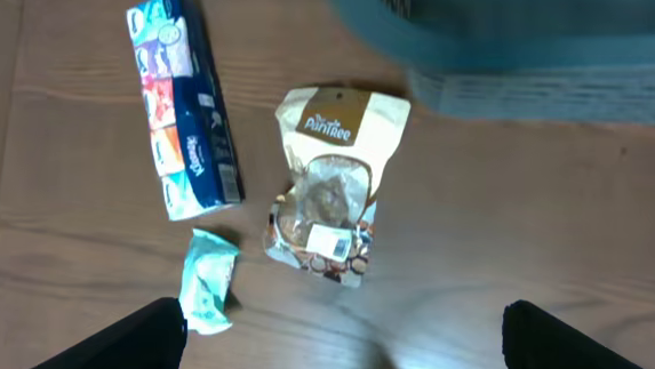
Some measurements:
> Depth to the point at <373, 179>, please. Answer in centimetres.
42.9 cm
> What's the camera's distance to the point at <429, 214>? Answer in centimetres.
42.4 cm
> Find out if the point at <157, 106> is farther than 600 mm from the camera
no
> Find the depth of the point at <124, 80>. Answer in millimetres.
519 mm
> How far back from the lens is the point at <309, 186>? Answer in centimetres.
42.4 cm
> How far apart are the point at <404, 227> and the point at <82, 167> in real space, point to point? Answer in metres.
0.445 m
